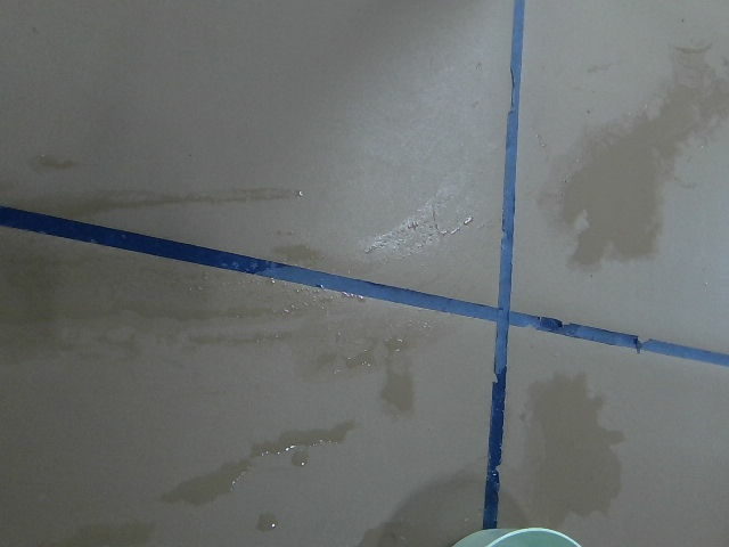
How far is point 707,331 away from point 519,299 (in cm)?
19.0

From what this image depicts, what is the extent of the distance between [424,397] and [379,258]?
9.4 cm

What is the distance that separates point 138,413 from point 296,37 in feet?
0.832

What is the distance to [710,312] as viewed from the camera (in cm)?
44.8

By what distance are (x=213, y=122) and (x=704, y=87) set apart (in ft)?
1.497

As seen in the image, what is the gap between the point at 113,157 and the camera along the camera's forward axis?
0.977ft

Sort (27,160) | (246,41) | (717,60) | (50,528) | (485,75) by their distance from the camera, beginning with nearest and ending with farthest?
(50,528)
(27,160)
(246,41)
(485,75)
(717,60)

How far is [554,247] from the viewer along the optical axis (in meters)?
0.400

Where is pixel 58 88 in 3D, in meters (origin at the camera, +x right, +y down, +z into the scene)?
(-0.170, -0.105, 0.294)

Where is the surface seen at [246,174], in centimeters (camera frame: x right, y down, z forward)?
(-7.2, -6.2, 32.4)

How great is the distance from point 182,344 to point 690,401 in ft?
1.278

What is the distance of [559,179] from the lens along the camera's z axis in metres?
0.413

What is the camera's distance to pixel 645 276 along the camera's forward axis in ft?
1.406

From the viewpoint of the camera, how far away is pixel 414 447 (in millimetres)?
333

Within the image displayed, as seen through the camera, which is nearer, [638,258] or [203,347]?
[203,347]

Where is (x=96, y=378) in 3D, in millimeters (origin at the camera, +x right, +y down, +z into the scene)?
(-140, 53, 276)

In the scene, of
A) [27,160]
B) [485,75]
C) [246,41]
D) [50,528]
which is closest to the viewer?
[50,528]

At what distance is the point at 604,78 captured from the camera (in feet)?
1.478

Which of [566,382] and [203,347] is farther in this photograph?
[566,382]

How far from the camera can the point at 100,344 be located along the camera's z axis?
27.9 centimetres

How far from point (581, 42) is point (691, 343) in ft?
0.877

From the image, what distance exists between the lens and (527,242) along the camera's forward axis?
392 millimetres

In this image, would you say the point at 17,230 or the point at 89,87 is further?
the point at 89,87
